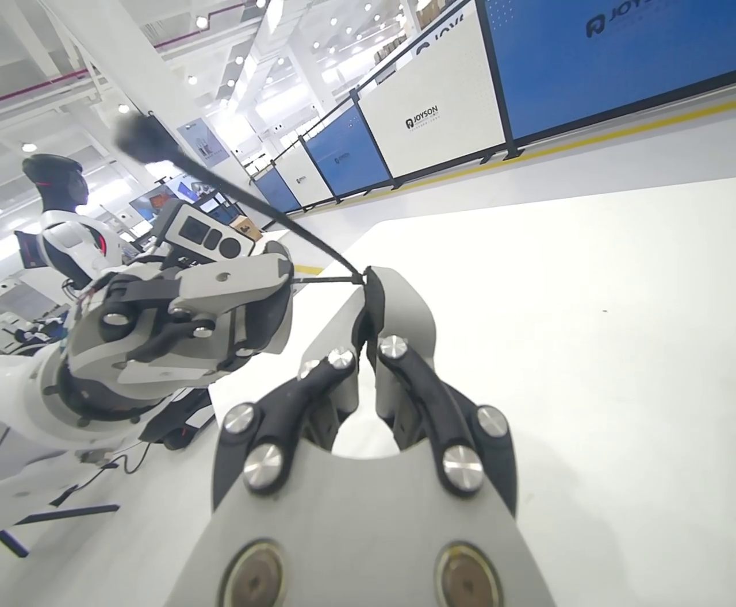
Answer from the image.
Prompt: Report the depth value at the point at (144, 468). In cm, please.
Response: The range from the camera to the point at (144, 468) is 151.0 cm.

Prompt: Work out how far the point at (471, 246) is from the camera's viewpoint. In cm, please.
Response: The picture puts the point at (471, 246) at a depth of 43.3 cm.

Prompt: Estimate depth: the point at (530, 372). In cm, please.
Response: The distance from the camera to the point at (530, 372) is 23.8 cm.

